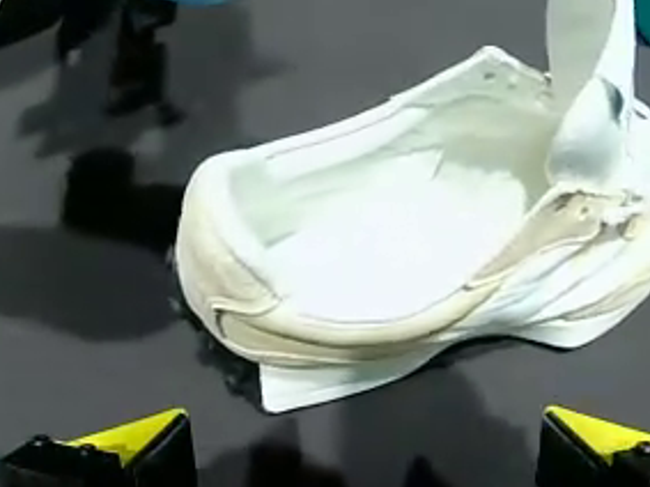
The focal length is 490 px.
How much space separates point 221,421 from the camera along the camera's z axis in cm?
21.7

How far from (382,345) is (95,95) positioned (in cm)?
27.8

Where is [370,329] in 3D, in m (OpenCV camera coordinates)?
(0.014, 0.027, 0.151)

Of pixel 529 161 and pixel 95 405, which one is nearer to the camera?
pixel 529 161

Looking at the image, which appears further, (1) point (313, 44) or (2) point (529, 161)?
(1) point (313, 44)

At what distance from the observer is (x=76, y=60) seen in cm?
33.1

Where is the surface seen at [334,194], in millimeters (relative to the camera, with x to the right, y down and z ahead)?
(3, -19, 191)

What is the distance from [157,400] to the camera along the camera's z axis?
22.1cm

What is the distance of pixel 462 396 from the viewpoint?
0.721 feet

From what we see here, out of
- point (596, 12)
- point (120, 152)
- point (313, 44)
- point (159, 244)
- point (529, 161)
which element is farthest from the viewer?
point (313, 44)

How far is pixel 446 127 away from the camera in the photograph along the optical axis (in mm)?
186

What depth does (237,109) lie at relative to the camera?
30.1 cm

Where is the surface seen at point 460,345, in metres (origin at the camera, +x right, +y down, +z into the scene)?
(0.067, 0.051, 0.231)

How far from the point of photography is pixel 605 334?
0.231m

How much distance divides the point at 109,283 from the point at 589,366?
26.1 centimetres

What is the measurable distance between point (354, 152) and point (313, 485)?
0.483 ft

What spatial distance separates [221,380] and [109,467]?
0.153m

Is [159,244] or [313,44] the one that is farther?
[313,44]

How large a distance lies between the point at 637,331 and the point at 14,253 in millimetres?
370

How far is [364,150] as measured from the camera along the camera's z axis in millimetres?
185

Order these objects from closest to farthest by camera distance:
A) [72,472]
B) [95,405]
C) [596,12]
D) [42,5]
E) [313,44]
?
1. [72,472]
2. [596,12]
3. [95,405]
4. [313,44]
5. [42,5]

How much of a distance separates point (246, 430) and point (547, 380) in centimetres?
15.0

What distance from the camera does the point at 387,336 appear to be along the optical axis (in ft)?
0.504
